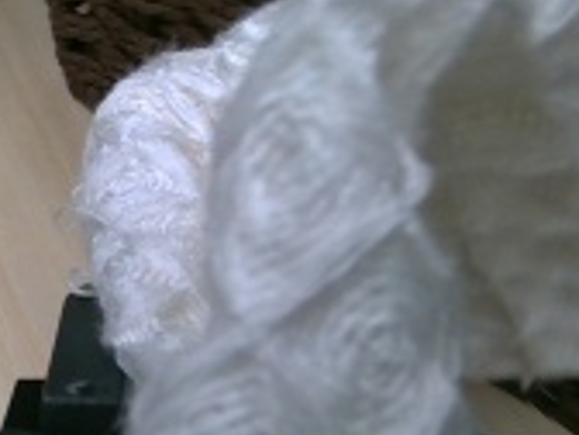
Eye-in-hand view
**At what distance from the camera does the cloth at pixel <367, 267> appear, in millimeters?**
61 mm

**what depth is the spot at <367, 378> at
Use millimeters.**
60 mm

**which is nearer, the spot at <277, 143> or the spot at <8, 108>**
The spot at <277, 143>

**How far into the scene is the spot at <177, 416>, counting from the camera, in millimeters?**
60 mm

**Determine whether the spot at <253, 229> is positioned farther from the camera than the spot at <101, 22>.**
No

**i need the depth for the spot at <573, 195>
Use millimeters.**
71 mm

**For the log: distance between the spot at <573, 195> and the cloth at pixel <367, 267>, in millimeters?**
22 mm

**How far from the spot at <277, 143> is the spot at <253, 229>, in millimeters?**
7 mm

